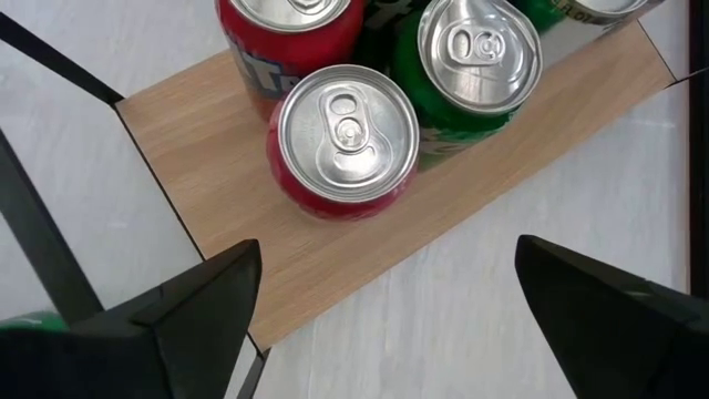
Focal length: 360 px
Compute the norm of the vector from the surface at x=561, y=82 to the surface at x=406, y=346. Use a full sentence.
The segment joining the surface at x=561, y=82 and the surface at x=406, y=346 has a length of 25.6 cm.
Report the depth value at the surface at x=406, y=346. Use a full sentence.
The surface at x=406, y=346 lies at roughly 30.2 cm from the camera.
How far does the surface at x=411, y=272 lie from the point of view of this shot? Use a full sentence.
Relative to the camera, the surface at x=411, y=272 sits at a depth of 30.9 cm.
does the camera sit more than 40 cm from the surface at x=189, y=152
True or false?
false
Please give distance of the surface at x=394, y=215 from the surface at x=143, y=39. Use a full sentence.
The 3D distance between the surface at x=394, y=215 and the surface at x=143, y=39 comes to 25.1 cm.
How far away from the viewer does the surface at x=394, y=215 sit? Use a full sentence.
The camera's distance to the surface at x=394, y=215 comes out to 26.6 cm.
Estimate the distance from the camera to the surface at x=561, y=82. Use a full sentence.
By my estimate, the surface at x=561, y=82 is 29.8 cm from the camera.
